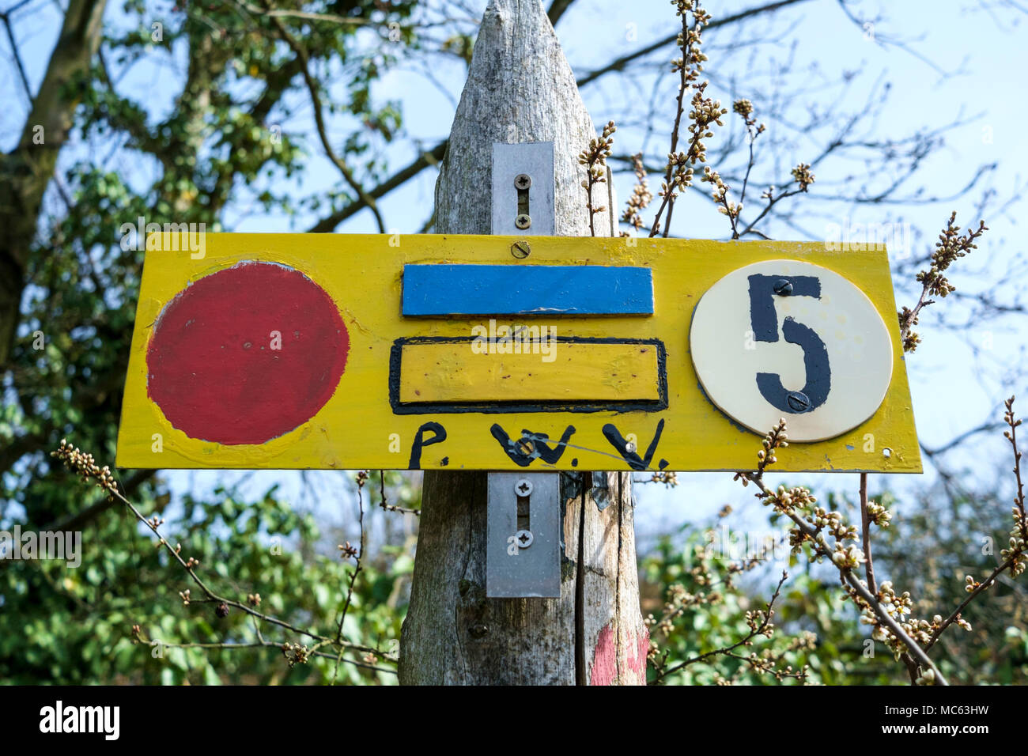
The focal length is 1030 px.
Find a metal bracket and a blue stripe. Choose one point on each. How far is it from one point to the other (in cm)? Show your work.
Metal bracket: at (519, 491), depth ≈ 51.4 cm
Blue stripe: at (527, 291), depth ≈ 53.4 cm
Difference across the image ≈ 10.1 cm
Depth difference = 53.4 - 51.4 = 2.0 cm
Total distance = √(difference across the image² + depth difference²) = √(10.1² + 2.0²) = 10.3 cm
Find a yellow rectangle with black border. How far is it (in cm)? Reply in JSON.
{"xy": [527, 376], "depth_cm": 52.2}
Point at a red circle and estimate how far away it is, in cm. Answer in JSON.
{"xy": [247, 354], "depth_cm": 53.7}
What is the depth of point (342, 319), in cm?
53.8
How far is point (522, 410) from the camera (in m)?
0.518
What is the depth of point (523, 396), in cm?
51.8
